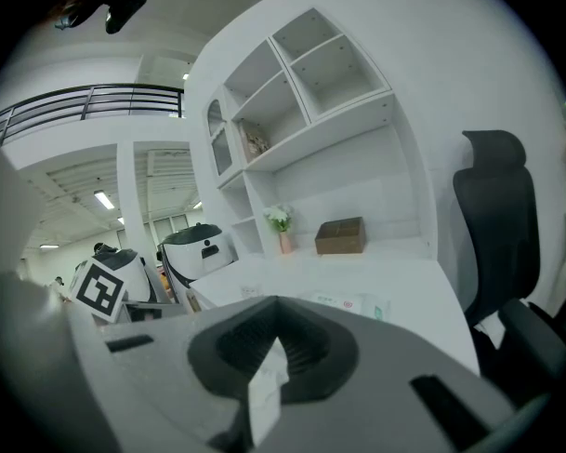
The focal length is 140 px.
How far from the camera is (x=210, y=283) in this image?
61.3cm

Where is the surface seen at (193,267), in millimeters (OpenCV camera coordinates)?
(-682, 310, 944)

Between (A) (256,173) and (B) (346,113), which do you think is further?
(A) (256,173)

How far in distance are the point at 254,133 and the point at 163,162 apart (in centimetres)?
243.1

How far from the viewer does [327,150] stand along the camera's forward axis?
2.078 feet

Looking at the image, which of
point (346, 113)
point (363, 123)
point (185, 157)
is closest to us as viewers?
point (346, 113)

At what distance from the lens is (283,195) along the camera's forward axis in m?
0.861

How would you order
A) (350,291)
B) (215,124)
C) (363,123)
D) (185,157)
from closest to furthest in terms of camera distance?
(350,291) < (363,123) < (215,124) < (185,157)

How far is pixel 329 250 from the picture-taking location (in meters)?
0.572

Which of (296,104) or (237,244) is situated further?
(237,244)

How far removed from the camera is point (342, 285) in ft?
1.168

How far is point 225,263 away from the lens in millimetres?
1159

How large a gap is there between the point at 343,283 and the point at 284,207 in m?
0.457

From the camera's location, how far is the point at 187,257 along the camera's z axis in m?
0.932

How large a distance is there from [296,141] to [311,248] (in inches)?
20.75

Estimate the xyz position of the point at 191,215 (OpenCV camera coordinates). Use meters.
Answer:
(-3.561, -0.452, 4.935)

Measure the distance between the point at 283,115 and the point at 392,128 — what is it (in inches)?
23.15

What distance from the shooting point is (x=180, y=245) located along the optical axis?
3.048 feet

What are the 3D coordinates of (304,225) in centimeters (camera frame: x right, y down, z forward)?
(12.6, -0.6, 82.5)

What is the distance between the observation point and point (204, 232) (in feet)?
3.535

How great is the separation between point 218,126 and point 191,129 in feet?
4.129

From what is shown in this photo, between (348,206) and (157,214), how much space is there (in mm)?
5570

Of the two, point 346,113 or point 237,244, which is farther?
point 237,244
